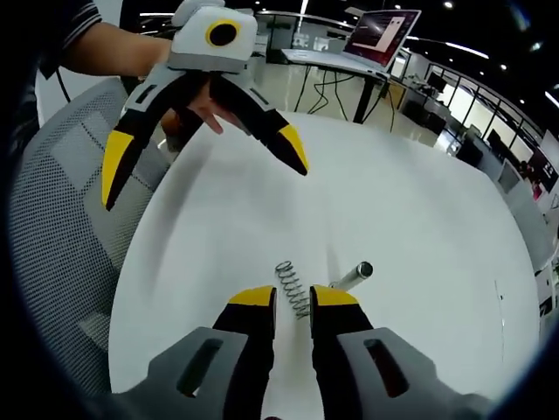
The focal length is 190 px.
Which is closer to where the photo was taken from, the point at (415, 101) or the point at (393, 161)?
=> The point at (393, 161)
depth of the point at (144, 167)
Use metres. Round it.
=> Approx. 0.20 m
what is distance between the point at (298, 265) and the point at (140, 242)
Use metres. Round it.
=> Approx. 0.17 m
